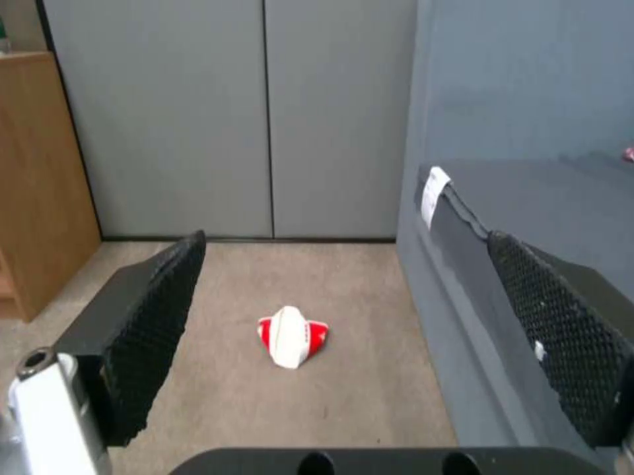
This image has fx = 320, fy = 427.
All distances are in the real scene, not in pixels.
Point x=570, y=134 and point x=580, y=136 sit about 0.024 m from each other.
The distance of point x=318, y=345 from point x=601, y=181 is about 0.618 m.
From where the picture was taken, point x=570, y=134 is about 0.752 m away.
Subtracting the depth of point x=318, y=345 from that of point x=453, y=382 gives -0.176 m.
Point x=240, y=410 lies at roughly 0.628 m from the camera.
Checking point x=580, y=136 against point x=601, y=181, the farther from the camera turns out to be point x=580, y=136.
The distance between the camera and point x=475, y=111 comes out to 0.749 m.
